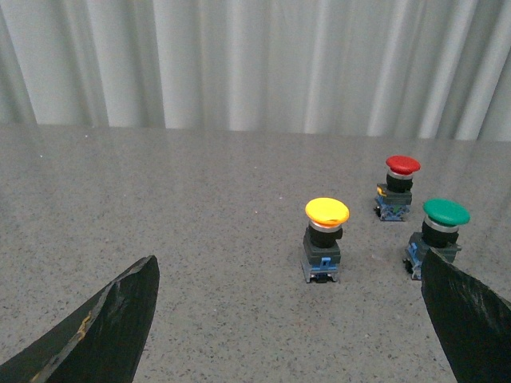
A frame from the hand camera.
Measured only along the gripper's pointing direction, how far away from the fingertips is the red button at column 403, row 165?
[A] 6 inches
[B] 10 inches
[C] 4 inches
[D] 2 inches
B
Measured only along the gripper's pointing direction, how far away from the fingertips is the green button at column 448, row 213?
[A] 11 inches
[B] 6 inches
B
Measured only along the gripper's pointing direction, how far away from the fingertips is the yellow button at column 327, row 211?
[A] 11 inches
[B] 6 inches
[C] 3 inches
[D] 21 inches
B
Should you shift left or right to be lined up with the red button at column 403, row 165?
[A] left
[B] right
B
does the gripper need to shift left to line up with the green button at column 448, row 213
[A] No
[B] Yes
A
quick check: the yellow button at column 327, row 211 left or right of the tool tip
[A] right
[B] left
A
